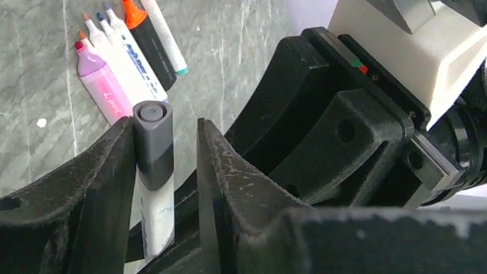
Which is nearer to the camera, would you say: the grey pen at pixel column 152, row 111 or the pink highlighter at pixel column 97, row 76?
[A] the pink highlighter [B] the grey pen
B
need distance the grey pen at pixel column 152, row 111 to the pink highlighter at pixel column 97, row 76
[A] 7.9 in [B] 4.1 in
A
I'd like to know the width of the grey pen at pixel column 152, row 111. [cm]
1.1 cm.
